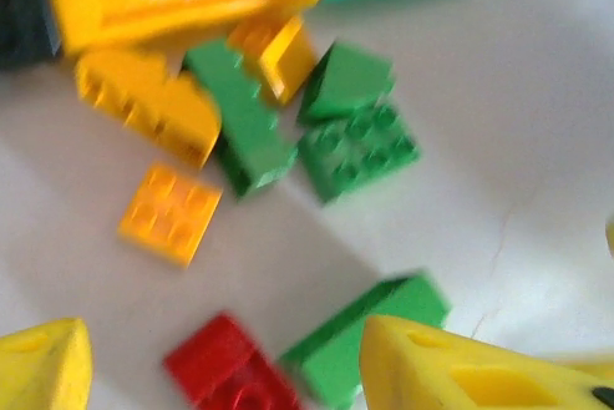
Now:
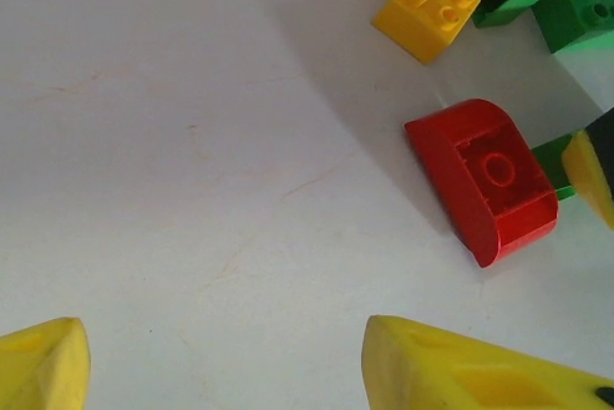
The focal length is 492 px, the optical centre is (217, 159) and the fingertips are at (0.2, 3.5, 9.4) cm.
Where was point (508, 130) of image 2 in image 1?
[256, 360]
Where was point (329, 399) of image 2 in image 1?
out of view
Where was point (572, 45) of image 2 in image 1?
[335, 199]
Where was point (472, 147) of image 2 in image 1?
[218, 396]
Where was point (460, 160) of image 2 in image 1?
out of view
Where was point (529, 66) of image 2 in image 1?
[299, 233]
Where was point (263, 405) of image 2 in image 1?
out of view
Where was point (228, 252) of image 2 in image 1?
out of view
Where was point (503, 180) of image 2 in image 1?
out of view
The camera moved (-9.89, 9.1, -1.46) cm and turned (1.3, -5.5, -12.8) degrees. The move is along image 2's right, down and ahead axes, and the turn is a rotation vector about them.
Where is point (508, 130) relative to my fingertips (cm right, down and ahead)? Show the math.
In image 1: (256, 360)
Lens distortion: small
Corrected for the turn = (256, 360) rotated by (-1.3, 5.5, 12.8) degrees = (256, 384)
Shift in y = 384 - 130 = 254 px
Pixels from centre = 384 - 159 = 225 px
Depth = (focal length × move down - pixels from centre × move ahead) / shift = (492 × 9.1 - 225 × (-1.46)) / 254 = (4477.2 - (-328.5)) / 254 = 4805.7 / 254 = 18.9 cm
Right of the camera = (x - centre x) × depth / focal length = (508 - 217) × 18.9 / 492 = 11.2 cm
Down from the camera = (y - centre y) × depth / focal length = (130 - 159) × 18.9 / 492 = -1.1 cm
Offset = (right, down, depth) - fingertips = (11.2, -1.1, 18.9) - (0.2, 3.5, 9.4) = (11.0, -4.6, 9.5) cm
Would the fingertips close on that exact spot? no
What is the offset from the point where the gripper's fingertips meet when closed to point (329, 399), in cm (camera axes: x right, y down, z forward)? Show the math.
In image 1: out of view, so can't triangulate
Estimated depth ≈ 16.8 cm
Right of the camera = (x - centre x) × depth / focal length = (329 - 217) × 16.8 / 492 = 3.8 cm
Down from the camera = (y - centre y) × depth / focal length = (399 - 159) × 16.8 / 492 = 8.2 cm
Offset = (right, down, depth) - fingertips = (3.8, 8.2, 16.8) - (0.2, 3.5, 9.4) = (3.6, 4.7, 7.4) cm
Would the fingertips close on that exact spot? no
